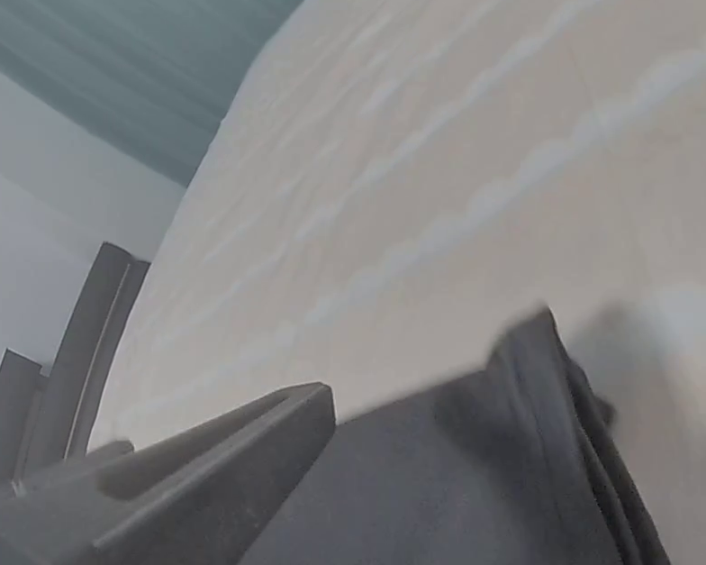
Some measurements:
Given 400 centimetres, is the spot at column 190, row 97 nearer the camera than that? yes
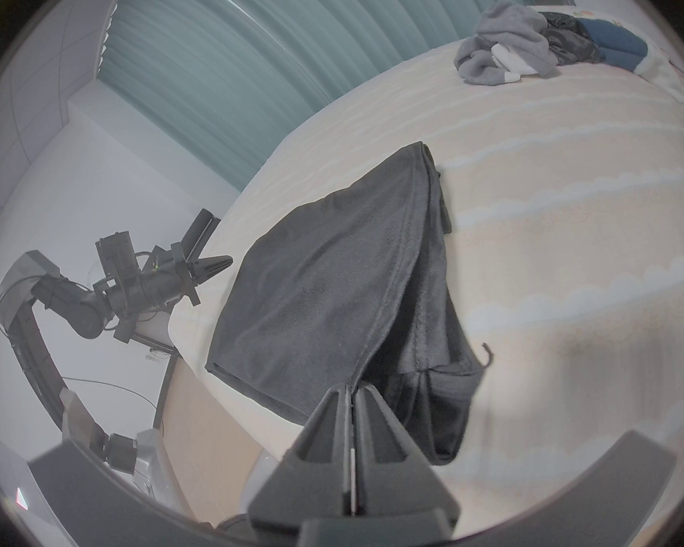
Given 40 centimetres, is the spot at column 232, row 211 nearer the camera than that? no
